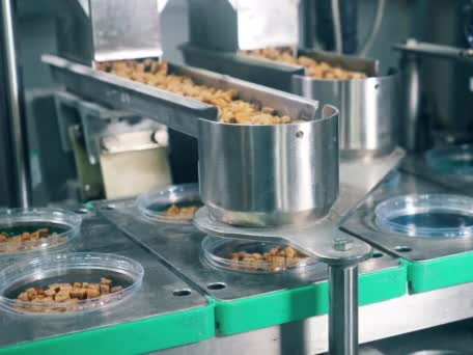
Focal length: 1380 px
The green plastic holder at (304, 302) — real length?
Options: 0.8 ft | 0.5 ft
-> 0.5 ft
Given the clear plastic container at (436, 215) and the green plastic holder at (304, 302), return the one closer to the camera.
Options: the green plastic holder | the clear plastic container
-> the green plastic holder
